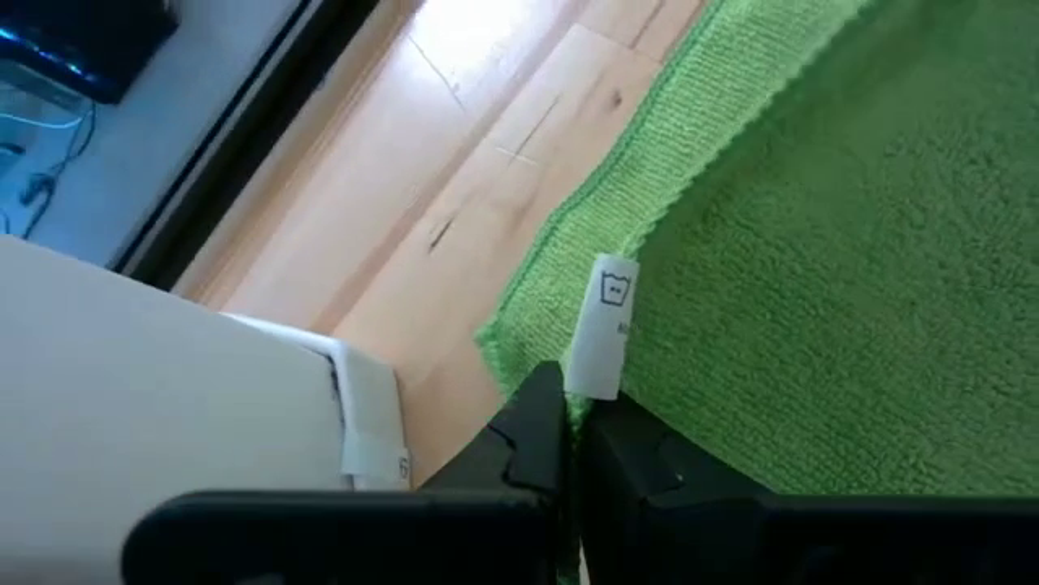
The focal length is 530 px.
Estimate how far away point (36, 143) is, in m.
2.328
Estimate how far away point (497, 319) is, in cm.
16.0
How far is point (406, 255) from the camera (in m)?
0.182
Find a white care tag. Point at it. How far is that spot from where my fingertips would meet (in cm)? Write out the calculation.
Where the fingertips would meet: at (572, 389), depth: about 11.0 cm
White care tag: at (604, 325), depth: about 9.3 cm
Ahead = object depth - fingertip depth = 9.3 - 11.0 = -1.7 cm
Right of the fingertips: about 0.4 cm
Down from the fingertips: about -1.4 cm
Total distance = sqrt(ahead^2 + right^2 + down^2) = sqrt((-1.7)^2 + 0.4^2 + (-1.4)^2) = 2.2 cm
